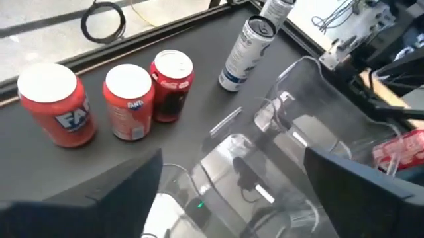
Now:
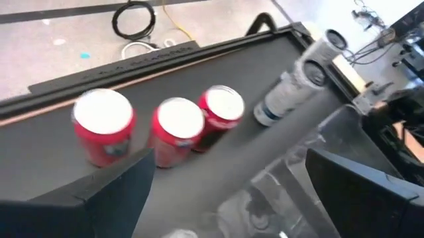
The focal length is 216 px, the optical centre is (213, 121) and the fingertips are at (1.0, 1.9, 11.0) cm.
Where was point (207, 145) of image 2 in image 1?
[170, 112]
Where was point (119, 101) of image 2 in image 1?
[63, 72]
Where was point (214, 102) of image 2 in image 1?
[163, 64]
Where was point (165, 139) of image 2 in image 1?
[117, 104]
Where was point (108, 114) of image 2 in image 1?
[53, 84]
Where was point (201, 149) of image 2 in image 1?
[167, 119]
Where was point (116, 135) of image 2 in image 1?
[63, 102]
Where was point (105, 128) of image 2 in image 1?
[50, 98]
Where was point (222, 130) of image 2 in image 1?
[176, 92]
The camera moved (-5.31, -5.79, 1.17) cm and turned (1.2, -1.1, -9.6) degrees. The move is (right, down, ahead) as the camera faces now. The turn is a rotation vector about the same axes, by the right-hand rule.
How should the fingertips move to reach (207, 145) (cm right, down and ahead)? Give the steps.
Same point in image 1: (170, 112)
Lens distortion: small
Corrected for the turn = (170, 112) rotated by (-1.2, 1.1, 9.6) degrees = (176, 110)
Shift in y = 110 - 145 = -35 px
Pixels from centre = 110 - 121 = -11 px
Depth = (focal length * move down - pixels from centre * move ahead) / shift = (216 * (-5.79) - (-11) * 1.17) / (-35) = (-1250.64 - (-12.87)) / (-35) = -1237.77 / (-35) = 35.4 cm
Right of the camera = (x - centre x) * depth / focal length = (207 - 213) * 35.4 / 216 = -1.0 cm
Down from the camera = (y - centre y) * depth / focal length = (145 - 121) * 35.4 / 216 = 3.9 cm
From the fingertips = (right, down, depth) - fingertips = (-1.0, 3.9, 35.4) - (1.0, 1.9, 11.0) = (-2.0, 2.0, 24.4) cm
If I closed now, would that point be between the fingertips? no
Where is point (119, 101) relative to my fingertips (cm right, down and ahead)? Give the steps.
Same point in image 1: (63, 72)
Lens distortion: small
Corrected for the turn = (63, 72) rotated by (-1.2, 1.1, 9.6) degrees = (80, 54)
Shift in y = 54 - 101 = -47 px
Pixels from centre = 54 - 121 = -67 px
Depth = (focal length * move down - pixels from centre * move ahead) / shift = (216 * (-5.79) - (-67) * 1.17) / (-47) = (-1250.64 - (-78.39)) / (-47) = -1172.25 / (-47) = 24.9 cm
Right of the camera: about -11.0 cm
Down from the camera: about -2.3 cm
From the fingertips = (right, down, depth) - fingertips = (-11.0, -2.3, 24.9) - (1.0, 1.9, 11.0) = (-12.0, -4.2, 13.9) cm
If I closed now, would that point be between the fingertips? no
